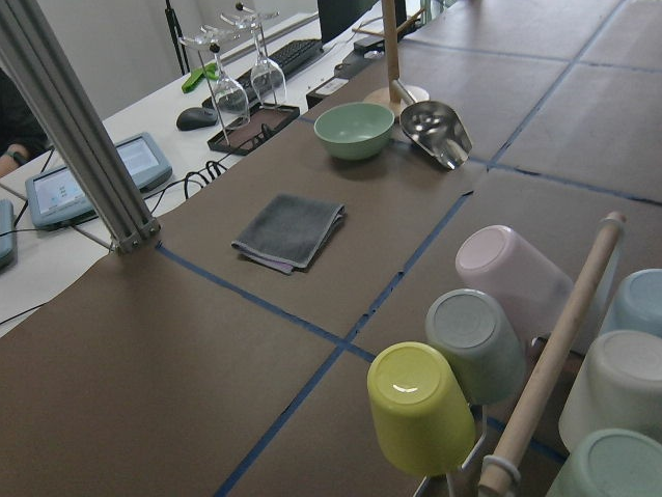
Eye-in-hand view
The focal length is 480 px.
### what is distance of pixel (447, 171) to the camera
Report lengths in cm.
75.0

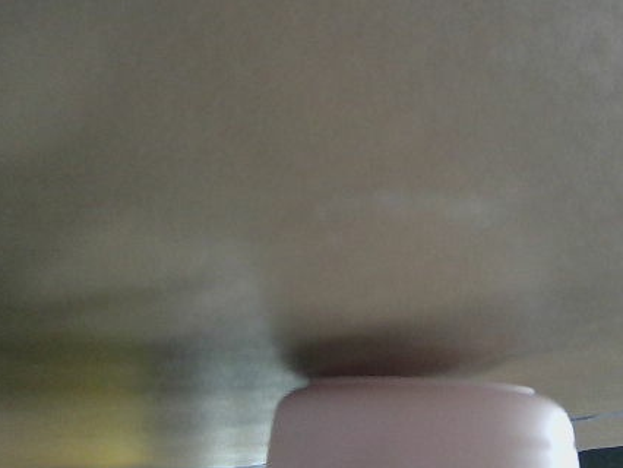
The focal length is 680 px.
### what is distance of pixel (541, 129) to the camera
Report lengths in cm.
4.9

